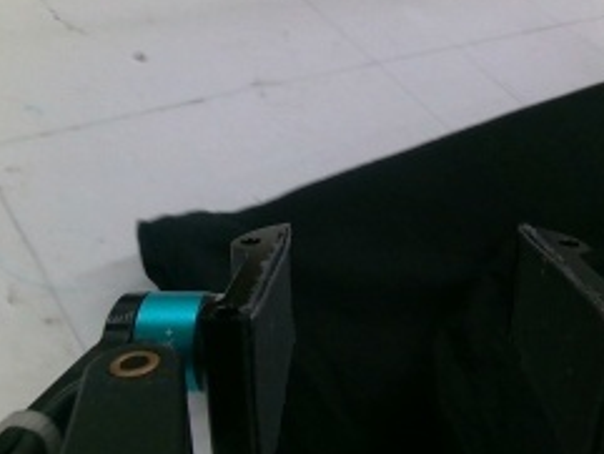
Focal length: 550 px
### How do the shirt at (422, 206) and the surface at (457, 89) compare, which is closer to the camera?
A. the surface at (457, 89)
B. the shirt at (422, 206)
B. the shirt at (422, 206)

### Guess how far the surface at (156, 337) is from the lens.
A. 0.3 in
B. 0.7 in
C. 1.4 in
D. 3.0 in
D. 3.0 in

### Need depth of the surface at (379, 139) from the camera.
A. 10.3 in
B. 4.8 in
A. 10.3 in

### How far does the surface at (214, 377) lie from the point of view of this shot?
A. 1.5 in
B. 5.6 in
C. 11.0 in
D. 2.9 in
D. 2.9 in

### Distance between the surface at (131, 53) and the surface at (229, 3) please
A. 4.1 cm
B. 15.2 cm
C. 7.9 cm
C. 7.9 cm

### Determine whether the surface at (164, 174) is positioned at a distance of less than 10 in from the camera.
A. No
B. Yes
B. Yes

